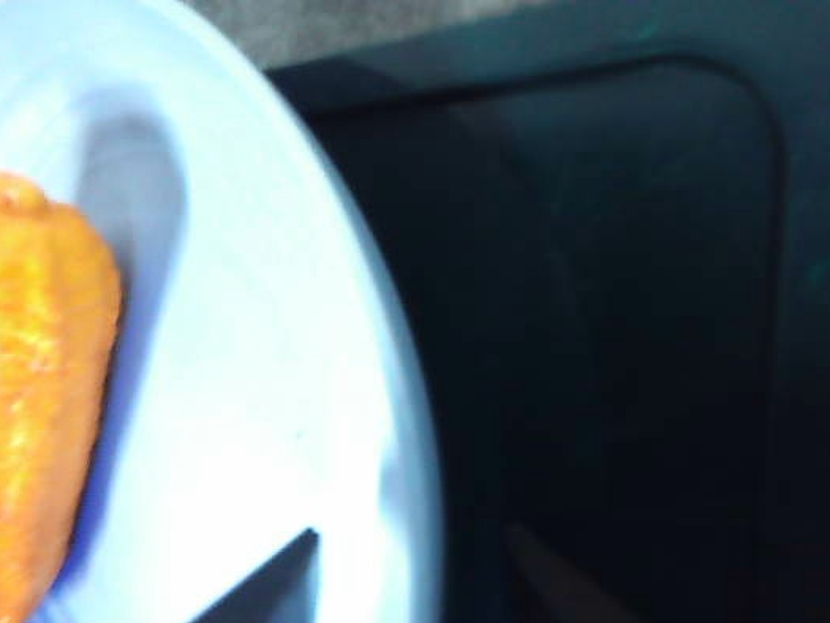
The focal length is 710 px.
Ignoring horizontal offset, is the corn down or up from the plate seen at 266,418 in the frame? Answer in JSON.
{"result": "up"}
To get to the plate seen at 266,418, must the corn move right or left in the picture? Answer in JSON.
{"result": "right"}
